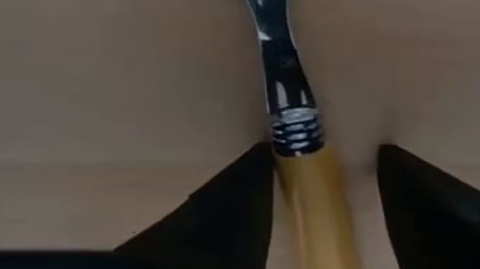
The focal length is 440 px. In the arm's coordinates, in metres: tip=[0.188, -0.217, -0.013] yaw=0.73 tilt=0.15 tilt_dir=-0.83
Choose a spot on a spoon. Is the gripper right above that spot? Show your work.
Spoon: pixel (261, 3)
Spot straight below the gripper: (333, 167)
Error right in the image ~ -0.016 m
Error up in the image ~ 0.042 m
Image right, in the arm's axes = (cos(yaw), sin(yaw)) = (cos(0.73), sin(0.73)) = (0.745, 0.667)
Image up, in the arm's axes = (-sin(yaw), cos(yaw)) = (-0.667, 0.745)
Move = error right * image right + error up * image up = -0.016 * (0.745, 0.667) + 0.042 * (-0.667, 0.745) = (-0.040, 0.021) m
New position = tip + move = (0.188, -0.217) + (-0.040, 0.021) = (0.148, -0.196) m
Length of the move = sqrt((-0.040)**2 + 0.021**2) = 0.045 m
Lined up (within 0.02 m)? 0.045 >= 0.02, so no
